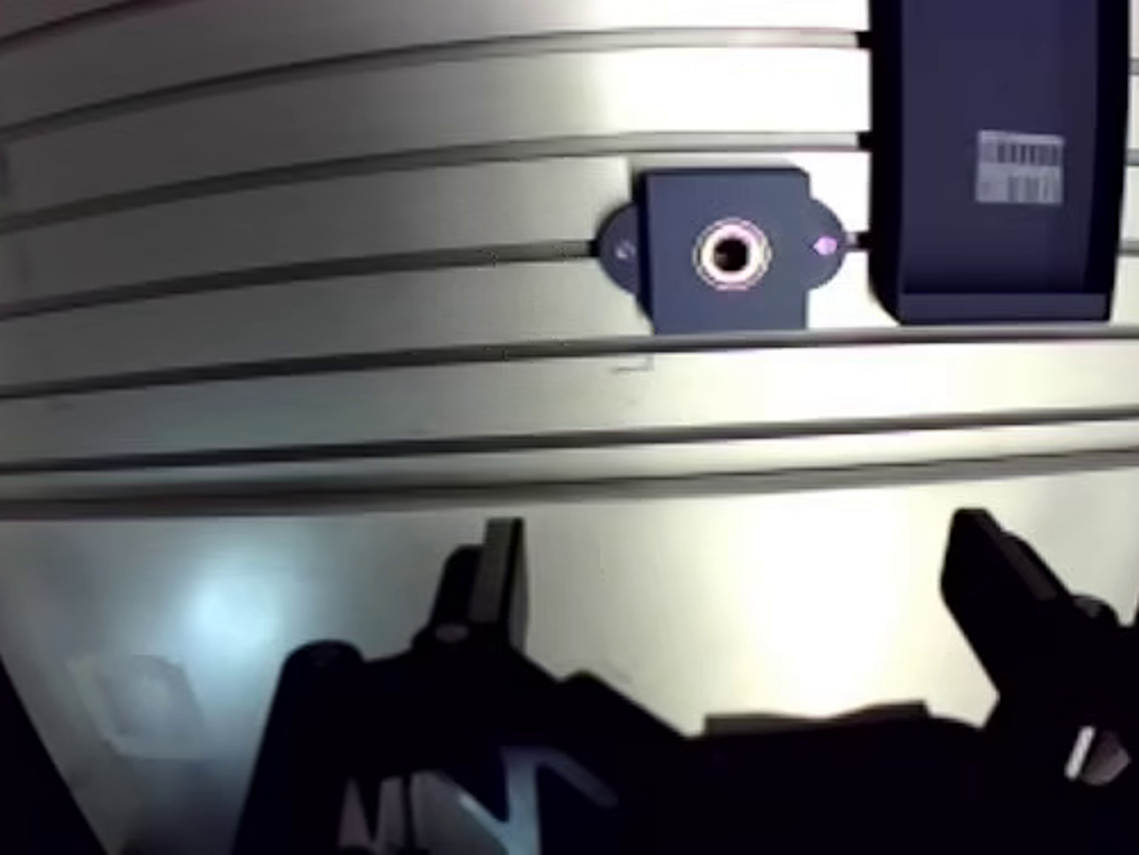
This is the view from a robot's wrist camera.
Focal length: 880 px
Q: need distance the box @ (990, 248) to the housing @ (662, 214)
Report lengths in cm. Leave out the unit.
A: 17.2
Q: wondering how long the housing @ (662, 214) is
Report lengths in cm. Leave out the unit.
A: 12.5
